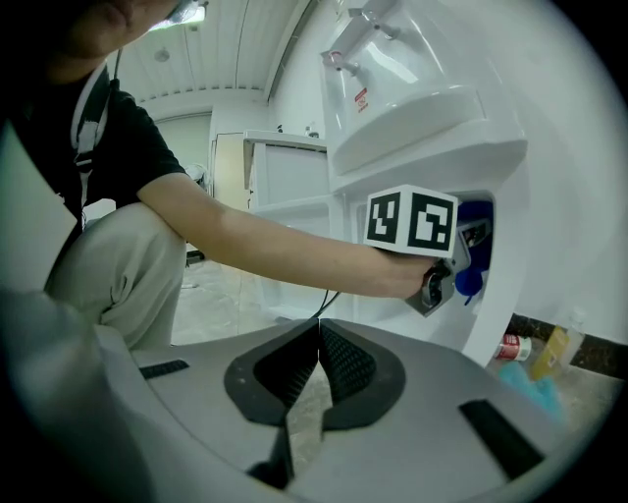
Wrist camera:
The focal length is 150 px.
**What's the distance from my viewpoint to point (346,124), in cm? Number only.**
23.8

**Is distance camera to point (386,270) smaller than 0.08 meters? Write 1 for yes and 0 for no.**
0

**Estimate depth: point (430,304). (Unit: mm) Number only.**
160

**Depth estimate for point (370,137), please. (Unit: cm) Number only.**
14.2

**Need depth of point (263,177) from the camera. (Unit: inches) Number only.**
24.9

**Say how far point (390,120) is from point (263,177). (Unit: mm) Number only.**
643

